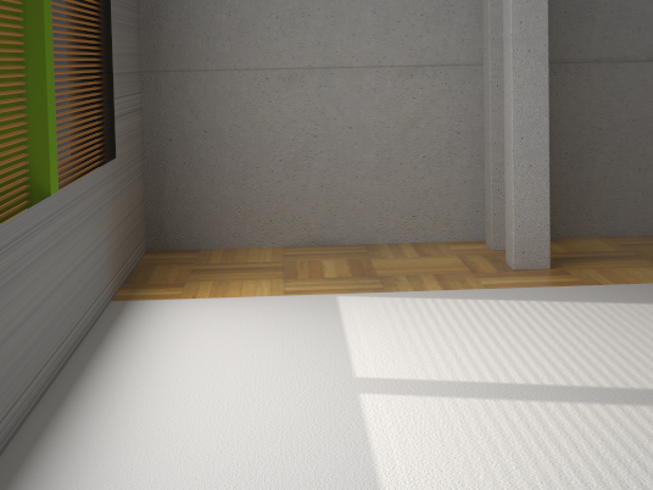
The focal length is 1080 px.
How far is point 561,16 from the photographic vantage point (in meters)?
6.48

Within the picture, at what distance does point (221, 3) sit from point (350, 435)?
3.72 meters

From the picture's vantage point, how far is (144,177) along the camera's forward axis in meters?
6.52

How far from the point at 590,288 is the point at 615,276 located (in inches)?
13.3

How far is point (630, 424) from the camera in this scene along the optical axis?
3.37 meters

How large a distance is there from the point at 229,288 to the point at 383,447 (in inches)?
93.8

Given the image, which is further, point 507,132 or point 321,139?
point 321,139

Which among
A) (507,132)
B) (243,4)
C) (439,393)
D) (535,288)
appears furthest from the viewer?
(243,4)

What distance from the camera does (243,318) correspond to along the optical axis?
15.9 ft

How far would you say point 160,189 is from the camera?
656 centimetres

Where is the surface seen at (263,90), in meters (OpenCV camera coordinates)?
(-0.38, -0.93, 6.48)

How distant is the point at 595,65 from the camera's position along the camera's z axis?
654 cm

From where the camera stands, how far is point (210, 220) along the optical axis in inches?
260

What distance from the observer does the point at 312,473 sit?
3.05 meters

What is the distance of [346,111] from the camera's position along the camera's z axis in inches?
257

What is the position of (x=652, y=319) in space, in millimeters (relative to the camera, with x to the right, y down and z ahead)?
(1393, 317, 4637)

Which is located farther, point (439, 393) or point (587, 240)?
point (587, 240)

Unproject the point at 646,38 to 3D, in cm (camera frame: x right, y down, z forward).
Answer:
(197, -127, 652)

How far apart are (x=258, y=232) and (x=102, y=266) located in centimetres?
172

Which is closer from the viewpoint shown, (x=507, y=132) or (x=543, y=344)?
(x=543, y=344)

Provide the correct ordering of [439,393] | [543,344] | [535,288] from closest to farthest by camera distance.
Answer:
[439,393], [543,344], [535,288]

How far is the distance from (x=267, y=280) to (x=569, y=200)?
2.14 meters

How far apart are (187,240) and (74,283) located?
2259mm
